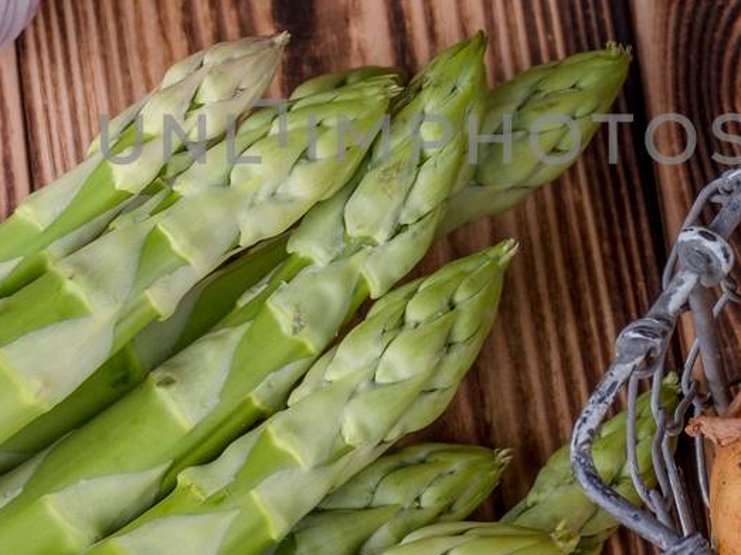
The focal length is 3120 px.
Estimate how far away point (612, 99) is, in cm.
46.0
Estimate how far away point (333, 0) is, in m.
0.47
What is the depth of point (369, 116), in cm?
44.3
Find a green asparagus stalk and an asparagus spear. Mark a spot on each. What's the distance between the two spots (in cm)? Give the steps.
Green asparagus stalk: at (492, 164), depth ≈ 45.2 cm
Asparagus spear: at (337, 538), depth ≈ 44.1 cm
Offset across the image ≈ 5.7 cm
Depth offset = 45.2 - 44.1 = 1.1 cm
Total distance = √(offset across the image² + depth offset²) = √(5.7² + 1.1²) = 5.8 cm
